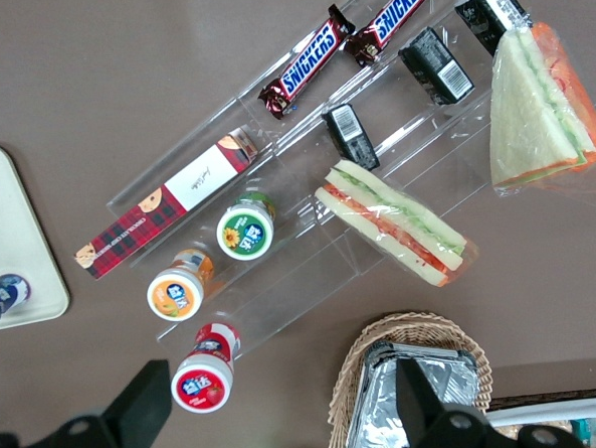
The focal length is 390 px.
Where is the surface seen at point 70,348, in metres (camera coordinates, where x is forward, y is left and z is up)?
(0.617, 0.359, -0.198)

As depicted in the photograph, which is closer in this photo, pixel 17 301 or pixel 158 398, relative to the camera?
pixel 158 398

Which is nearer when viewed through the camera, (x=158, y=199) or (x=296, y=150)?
(x=158, y=199)

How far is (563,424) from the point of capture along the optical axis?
599 mm

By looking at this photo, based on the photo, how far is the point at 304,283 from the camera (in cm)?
57.4

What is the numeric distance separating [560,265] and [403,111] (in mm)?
336

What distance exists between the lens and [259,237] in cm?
38.7

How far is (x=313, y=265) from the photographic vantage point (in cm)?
56.6

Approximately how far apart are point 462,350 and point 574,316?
205mm

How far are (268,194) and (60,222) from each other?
11.94 inches

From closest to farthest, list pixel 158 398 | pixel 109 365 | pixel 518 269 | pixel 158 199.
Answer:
1. pixel 158 398
2. pixel 158 199
3. pixel 518 269
4. pixel 109 365

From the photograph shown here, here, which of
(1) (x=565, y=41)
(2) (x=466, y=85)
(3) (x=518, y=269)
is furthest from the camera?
(3) (x=518, y=269)

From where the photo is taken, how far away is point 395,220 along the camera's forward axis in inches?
13.16

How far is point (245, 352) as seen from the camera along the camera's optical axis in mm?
607

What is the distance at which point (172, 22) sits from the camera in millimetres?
491

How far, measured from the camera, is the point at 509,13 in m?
0.35

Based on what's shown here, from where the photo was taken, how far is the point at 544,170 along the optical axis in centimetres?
29.7

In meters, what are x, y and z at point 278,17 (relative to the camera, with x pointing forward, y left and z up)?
(0.487, 0.024, 0.258)

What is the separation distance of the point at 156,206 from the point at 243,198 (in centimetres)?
10.1

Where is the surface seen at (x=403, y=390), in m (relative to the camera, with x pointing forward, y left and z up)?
(0.123, -0.034, -0.054)

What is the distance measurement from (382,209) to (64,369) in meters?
0.59

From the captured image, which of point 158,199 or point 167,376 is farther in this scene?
point 158,199

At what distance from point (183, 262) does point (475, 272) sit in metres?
0.42
